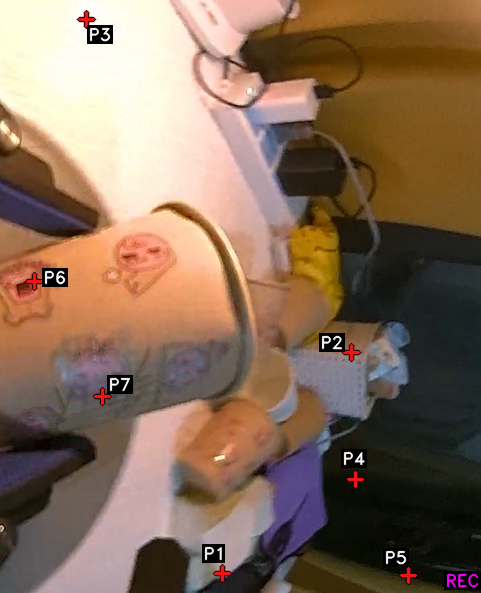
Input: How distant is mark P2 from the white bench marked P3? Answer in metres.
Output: It's about 0.430 metres.
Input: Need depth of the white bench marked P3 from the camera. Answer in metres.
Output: It's 0.224 metres away.
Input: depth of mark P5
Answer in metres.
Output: That's 0.838 metres.
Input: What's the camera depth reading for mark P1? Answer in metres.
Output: 0.313 metres from the camera.
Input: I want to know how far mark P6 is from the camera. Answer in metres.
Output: Somewhere near 0.091 metres.
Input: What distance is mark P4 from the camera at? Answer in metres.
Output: Roughly 1.085 metres from the viewpoint.
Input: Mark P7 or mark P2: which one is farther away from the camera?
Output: Mark P2 is the farther one.
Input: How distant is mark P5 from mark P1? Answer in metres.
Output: About 0.847 metres.
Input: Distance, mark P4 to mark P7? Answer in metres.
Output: 1.166 metres or so.
